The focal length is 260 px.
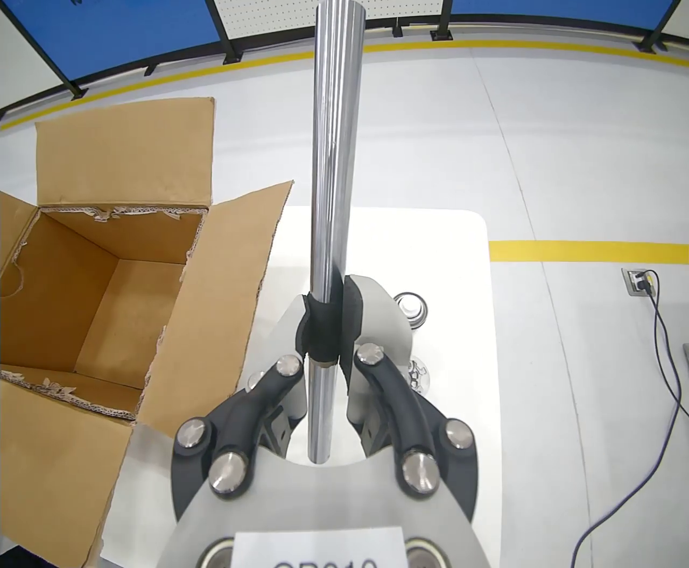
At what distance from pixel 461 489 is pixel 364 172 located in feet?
4.448

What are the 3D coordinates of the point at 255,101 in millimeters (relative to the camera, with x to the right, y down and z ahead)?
(-517, -1188, 1559)

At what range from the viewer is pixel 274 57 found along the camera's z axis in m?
1.711

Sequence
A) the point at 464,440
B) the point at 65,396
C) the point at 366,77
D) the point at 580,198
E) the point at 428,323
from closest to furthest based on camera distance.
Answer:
the point at 464,440 → the point at 65,396 → the point at 428,323 → the point at 580,198 → the point at 366,77

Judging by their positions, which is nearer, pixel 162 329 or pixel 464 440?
pixel 464 440

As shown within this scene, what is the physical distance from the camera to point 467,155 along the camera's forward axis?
1.229 meters

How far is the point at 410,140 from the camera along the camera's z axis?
4.261ft

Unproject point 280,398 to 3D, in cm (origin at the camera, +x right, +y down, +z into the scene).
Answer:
(-1.7, 3.1, 7.6)

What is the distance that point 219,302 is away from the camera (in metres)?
0.214

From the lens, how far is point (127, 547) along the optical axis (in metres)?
0.327

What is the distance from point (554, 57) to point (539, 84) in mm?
364

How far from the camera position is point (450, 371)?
0.354 m

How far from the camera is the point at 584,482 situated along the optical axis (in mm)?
697

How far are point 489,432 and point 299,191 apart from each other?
1.217m

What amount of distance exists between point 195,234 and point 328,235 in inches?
12.25

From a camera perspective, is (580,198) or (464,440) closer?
(464,440)

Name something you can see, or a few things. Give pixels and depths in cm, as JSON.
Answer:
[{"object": "rod", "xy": [331, 161], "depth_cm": 8.9}]

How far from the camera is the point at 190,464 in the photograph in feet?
0.206
